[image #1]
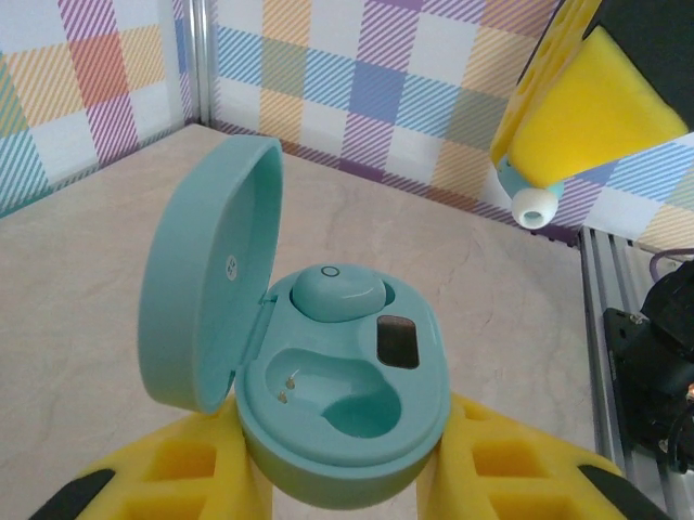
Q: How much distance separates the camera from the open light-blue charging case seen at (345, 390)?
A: 0.078 meters
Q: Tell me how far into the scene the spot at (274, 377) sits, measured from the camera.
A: 0.077 meters
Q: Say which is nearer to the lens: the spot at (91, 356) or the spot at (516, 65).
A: The spot at (91, 356)
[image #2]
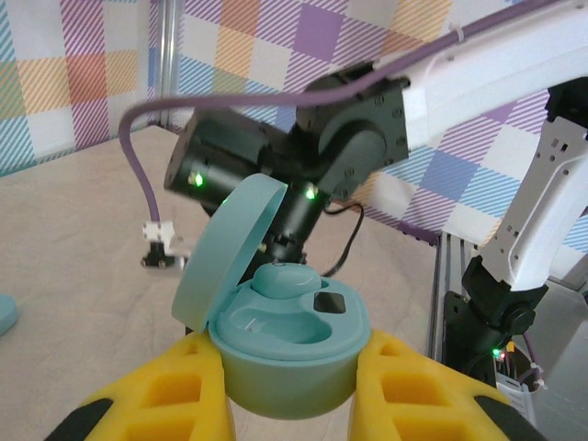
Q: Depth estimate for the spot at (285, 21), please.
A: 0.732 meters
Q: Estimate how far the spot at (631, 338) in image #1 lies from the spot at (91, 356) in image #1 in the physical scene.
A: 0.585 meters
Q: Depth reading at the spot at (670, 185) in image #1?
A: 0.634 meters
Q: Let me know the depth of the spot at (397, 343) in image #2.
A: 0.082 meters
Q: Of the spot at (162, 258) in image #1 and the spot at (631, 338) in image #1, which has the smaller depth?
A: The spot at (162, 258) in image #1
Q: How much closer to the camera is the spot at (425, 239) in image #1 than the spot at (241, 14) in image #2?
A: 0.145 meters
